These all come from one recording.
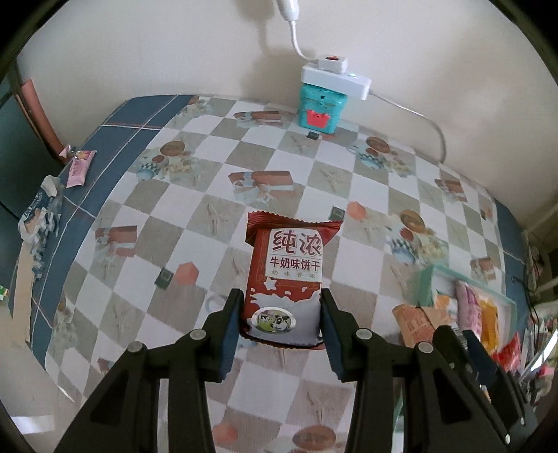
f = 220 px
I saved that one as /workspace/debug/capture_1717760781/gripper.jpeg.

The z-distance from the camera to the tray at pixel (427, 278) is 23.2 centimeters.
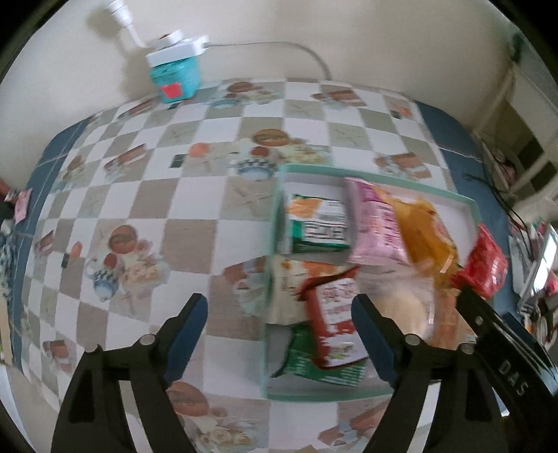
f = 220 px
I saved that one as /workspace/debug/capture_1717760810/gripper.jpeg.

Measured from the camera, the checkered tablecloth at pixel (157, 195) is 24.1 centimeters away.
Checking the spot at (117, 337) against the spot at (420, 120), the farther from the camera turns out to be the spot at (420, 120).
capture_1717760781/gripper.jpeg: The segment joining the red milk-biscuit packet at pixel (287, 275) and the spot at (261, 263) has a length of 1.4 centimeters.
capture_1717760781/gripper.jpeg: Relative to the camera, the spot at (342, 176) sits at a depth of 31.7 centimeters.
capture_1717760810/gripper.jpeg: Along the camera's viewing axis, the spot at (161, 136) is 28.4 centimeters out.
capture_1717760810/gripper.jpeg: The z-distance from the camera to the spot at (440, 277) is 17.2 centimeters.
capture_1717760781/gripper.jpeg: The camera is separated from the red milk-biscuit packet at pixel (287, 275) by 10.7 centimeters.
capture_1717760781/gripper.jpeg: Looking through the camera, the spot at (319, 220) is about 28.1 centimeters away.
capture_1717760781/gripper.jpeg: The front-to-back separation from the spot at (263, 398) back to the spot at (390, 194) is 12.4 centimeters.
